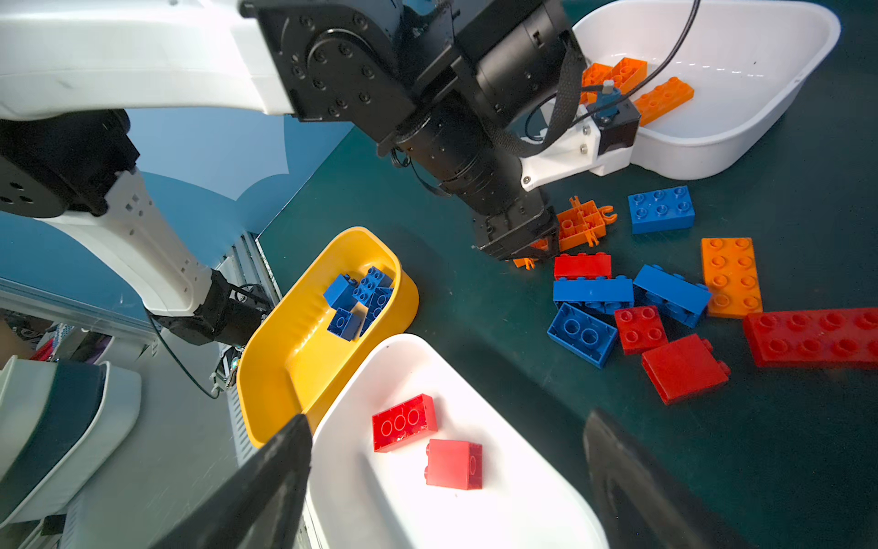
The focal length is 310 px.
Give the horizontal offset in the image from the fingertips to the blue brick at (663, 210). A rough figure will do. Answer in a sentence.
Seen from the wrist camera, the blue brick at (663, 210) is offset from the fingertips by 21 cm right.
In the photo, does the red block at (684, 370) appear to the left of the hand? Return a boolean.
False
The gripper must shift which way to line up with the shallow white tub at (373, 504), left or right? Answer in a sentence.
From the hand's current position, the shallow white tub at (373, 504) is to the left.
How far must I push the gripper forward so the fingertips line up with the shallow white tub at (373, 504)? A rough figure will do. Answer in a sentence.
To be level with the shallow white tub at (373, 504), the gripper must still advance 10 cm.
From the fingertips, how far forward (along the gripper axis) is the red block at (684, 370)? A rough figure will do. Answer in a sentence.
Looking down the gripper's axis, the fingertips are behind the red block at (684, 370) by 9 cm.
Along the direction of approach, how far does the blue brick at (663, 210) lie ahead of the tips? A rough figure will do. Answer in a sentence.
Looking down the gripper's axis, the fingertips are behind the blue brick at (663, 210) by 21 cm.
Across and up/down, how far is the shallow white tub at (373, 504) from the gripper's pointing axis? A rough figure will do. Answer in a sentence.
The alignment correction needed for the shallow white tub at (373, 504) in the gripper frame is 6 cm left and 25 cm down.
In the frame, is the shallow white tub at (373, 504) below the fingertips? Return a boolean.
True.
